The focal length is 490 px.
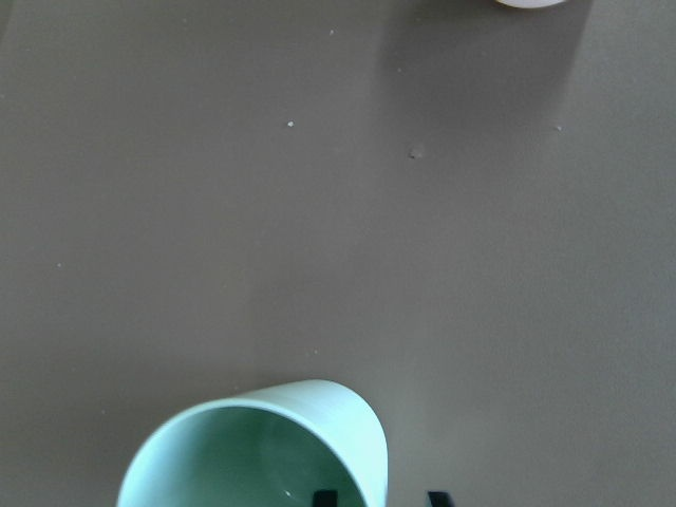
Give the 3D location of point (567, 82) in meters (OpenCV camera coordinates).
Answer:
(0.092, -0.068, 0.196)

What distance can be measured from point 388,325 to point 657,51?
0.151 m

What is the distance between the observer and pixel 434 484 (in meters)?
0.198

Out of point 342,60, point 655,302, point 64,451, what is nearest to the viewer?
point 655,302

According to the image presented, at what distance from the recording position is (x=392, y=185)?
0.688 feet

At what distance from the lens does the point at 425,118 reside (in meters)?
0.208

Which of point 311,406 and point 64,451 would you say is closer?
point 311,406

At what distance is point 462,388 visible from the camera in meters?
0.198

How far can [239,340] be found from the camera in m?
0.222

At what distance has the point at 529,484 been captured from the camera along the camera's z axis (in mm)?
190

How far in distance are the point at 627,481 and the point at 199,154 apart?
225mm

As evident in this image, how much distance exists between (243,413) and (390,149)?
0.127 metres

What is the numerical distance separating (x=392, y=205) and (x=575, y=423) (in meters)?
0.112

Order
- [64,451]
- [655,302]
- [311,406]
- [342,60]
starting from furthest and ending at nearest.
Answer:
[64,451] → [342,60] → [655,302] → [311,406]

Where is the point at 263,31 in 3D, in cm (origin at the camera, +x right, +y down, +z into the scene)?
(-3.5, -10.3, 22.9)

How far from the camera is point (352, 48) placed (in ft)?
0.715

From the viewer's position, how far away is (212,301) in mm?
226

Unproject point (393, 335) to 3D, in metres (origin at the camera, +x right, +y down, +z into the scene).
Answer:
(0.023, 0.035, 0.206)

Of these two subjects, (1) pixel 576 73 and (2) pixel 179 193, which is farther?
(2) pixel 179 193

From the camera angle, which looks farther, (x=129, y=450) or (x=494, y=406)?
(x=129, y=450)

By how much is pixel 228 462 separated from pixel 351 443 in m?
0.070

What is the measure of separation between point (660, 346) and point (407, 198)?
0.366ft

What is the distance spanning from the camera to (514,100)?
20.0cm
